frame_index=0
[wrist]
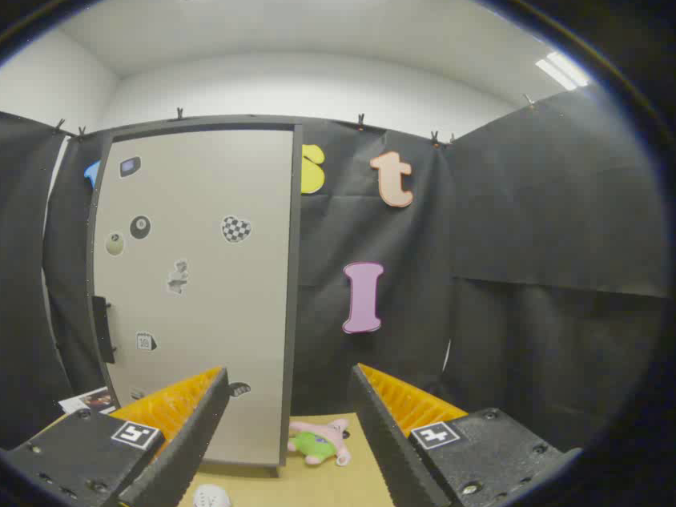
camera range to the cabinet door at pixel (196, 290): 14.7 inches
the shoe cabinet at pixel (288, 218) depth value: 16.7 inches
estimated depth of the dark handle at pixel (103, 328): 11.5 inches
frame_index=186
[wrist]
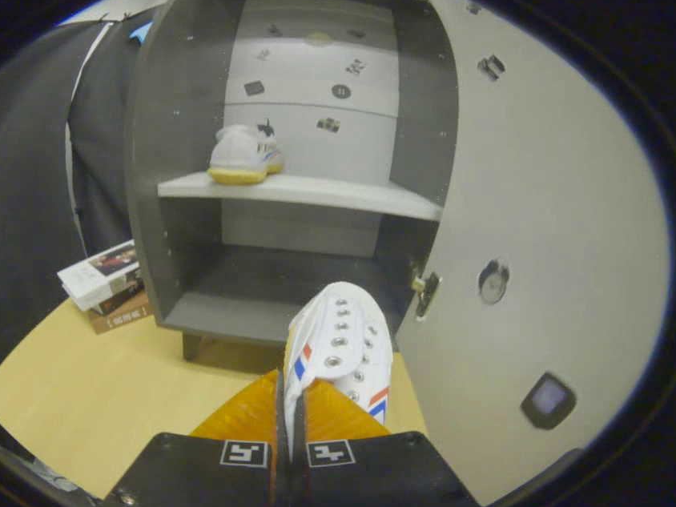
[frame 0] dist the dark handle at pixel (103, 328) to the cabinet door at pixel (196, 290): 8.2 inches
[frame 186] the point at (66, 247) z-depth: 20.7 inches
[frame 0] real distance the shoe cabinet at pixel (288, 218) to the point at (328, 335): 35.4 inches
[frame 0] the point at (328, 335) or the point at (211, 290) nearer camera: the point at (211, 290)
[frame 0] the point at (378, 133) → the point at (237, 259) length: 48.7 inches
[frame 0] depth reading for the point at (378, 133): 50.1 inches
